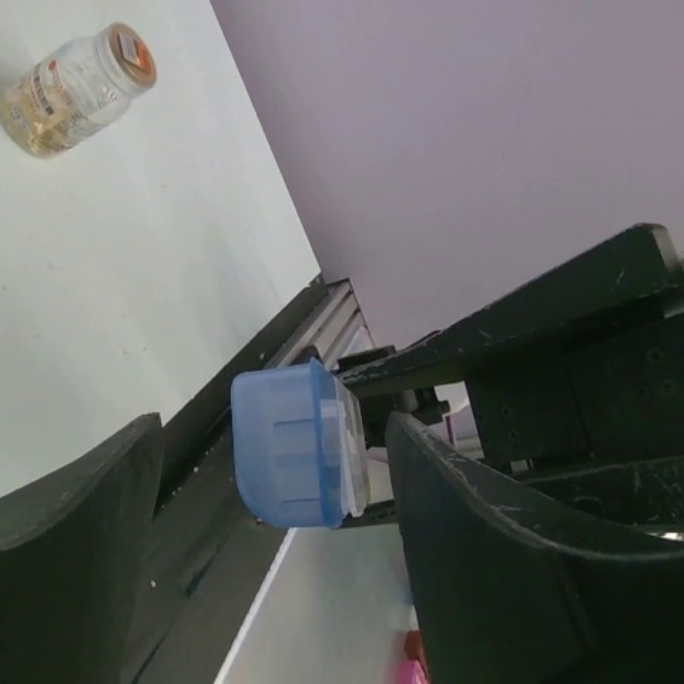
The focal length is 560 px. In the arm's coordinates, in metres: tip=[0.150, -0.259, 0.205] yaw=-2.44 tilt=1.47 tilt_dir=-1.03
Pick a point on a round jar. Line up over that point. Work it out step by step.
Round jar: at (79, 91)
Going straight down, the gripper lands at: (271, 412)
Error right in the image ≈ 0.002 m
Error up in the image ≈ 0.233 m
Image right, in the arm's axes = (cos(yaw), sin(yaw)) = (cos(-2.44), sin(-2.44)) = (-0.764, -0.645)
Image up, in the arm's axes = (-sin(yaw), cos(yaw)) = (0.645, -0.764)
Move = error right · image right + error up · image up = 0.002 · (-0.764, -0.645) + 0.233 · (0.645, -0.764) = (0.149, -0.179) m
Goal = tip + move = (0.150, -0.259) + (0.149, -0.179) = (0.299, -0.438) m
Distance to move = √(0.149² + (-0.179)²) = 0.233 m
Lined up before moving (within 0.02 m)? 0.233 ≥ 0.02, so no
